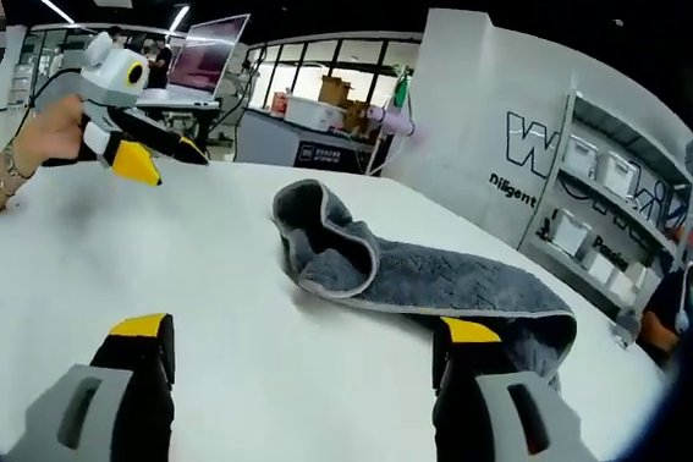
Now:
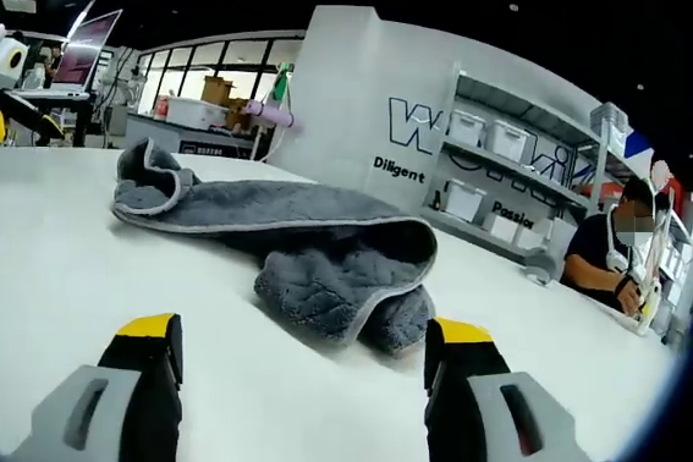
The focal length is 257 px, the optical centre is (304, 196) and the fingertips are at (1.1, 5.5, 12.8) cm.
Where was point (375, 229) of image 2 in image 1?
[540, 320]
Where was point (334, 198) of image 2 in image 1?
[510, 283]
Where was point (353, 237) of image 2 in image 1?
[519, 323]
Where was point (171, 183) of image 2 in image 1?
[365, 257]
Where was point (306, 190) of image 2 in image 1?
[486, 269]
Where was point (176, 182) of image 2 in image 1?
[372, 257]
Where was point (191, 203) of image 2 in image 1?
[380, 275]
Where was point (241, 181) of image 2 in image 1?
[422, 247]
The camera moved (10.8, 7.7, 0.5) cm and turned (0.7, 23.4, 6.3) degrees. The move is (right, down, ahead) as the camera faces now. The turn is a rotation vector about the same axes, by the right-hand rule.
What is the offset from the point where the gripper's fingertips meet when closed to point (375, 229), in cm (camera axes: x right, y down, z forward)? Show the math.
Match in image 1: (540, 320)
Lens distortion: too large to triangulate
Depth ~ 24.7 cm
Right of the camera ~ 7.1 cm
Down from the camera ~ 3.3 cm
Offset = (right, down, depth) - fingertips = (7.1, 3.3, 24.7) - (1.1, 5.5, 12.8) = (6.0, -2.2, 11.9) cm
Between the fingers? no
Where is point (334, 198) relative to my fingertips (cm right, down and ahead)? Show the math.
Match in image 1: (510, 283)
Lens distortion: too large to triangulate
Depth ~ 27.5 cm
Right of the camera = (x - centre x) * depth / focal length = (334 - 304) * 27.5 / 257 = 3.2 cm
Down from the camera = (y - centre y) * depth / focal length = (198 - 196) * 27.5 / 257 = 0.2 cm
Offset = (right, down, depth) - fingertips = (3.2, 0.2, 27.5) - (1.1, 5.5, 12.8) = (2.1, -5.3, 14.7) cm
Between the fingers? no
